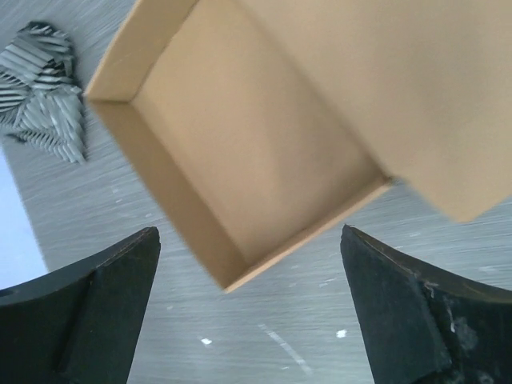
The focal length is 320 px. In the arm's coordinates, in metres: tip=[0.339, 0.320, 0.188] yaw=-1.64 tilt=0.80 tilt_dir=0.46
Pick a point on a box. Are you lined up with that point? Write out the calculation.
Box: at (264, 116)
Going straight down, the gripper lands at: (333, 181)
Gap right in the picture ≈ -0.071 m
Gap up in the picture ≈ 0.061 m
Picture right, in the arm's axes = (cos(yaw), sin(yaw)) = (cos(-1.64), sin(-1.64)) = (-0.069, -0.998)
Picture up, in the arm's axes = (-sin(yaw), cos(yaw)) = (0.998, -0.069)
Move = gap right · picture right + gap up · picture up = -0.071 · (-0.069, -0.998) + 0.061 · (0.998, -0.069) = (0.066, 0.067) m
Goal = tip + move = (0.339, 0.320) + (0.066, 0.067) = (0.405, 0.387) m
Distance to move = √(0.066² + 0.067²) = 0.094 m
Lined up (within 0.02 m)? 0.094 ≥ 0.02, so no
